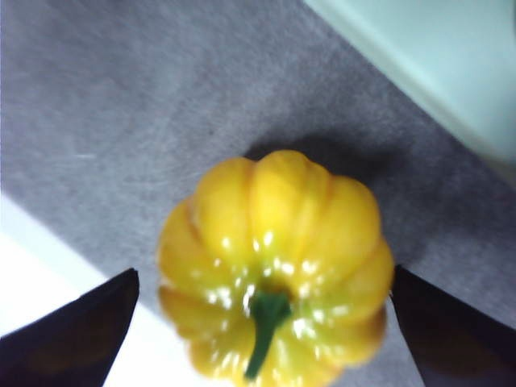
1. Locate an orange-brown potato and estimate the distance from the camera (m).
not visible
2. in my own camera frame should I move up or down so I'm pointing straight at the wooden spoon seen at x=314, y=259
no wooden spoon in view
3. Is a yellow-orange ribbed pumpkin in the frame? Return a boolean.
true
